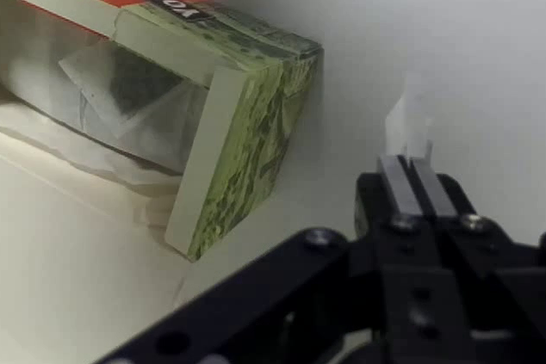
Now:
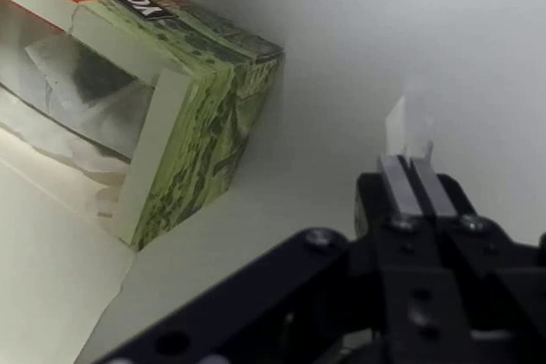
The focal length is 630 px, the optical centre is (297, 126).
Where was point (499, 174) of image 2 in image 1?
out of view
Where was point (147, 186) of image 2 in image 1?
[204, 191]
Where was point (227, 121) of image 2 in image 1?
[274, 121]
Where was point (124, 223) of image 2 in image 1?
[179, 232]
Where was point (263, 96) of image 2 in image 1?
[303, 95]
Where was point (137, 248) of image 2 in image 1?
[194, 258]
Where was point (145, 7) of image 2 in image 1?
[184, 9]
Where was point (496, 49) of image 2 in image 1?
[543, 26]
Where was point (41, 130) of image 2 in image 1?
[78, 146]
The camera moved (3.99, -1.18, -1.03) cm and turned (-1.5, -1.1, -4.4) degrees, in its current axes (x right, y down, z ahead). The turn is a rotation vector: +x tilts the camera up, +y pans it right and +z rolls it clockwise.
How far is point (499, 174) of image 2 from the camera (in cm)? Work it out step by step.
In image 1: out of view, so can't triangulate
Estimated depth: about 41.8 cm
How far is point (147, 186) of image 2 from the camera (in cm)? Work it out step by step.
In image 1: (204, 191)
Lens distortion: small
Corrected for the turn = (204, 191) rotated by (1.5, 1.1, 4.4) degrees = (212, 167)
Parallax in x = 212 - 147 = 65 px
Pixels from centre = 212 - 297 = -85 px
Depth = (focal length * move right - pixels from centre * move ahead) / parallax = (630 * 3.99 - (-85) * (-1.03)) / 65 = (2513.7 - 87.55) / 65 = 2426.15 / 65 = 37.3 cm
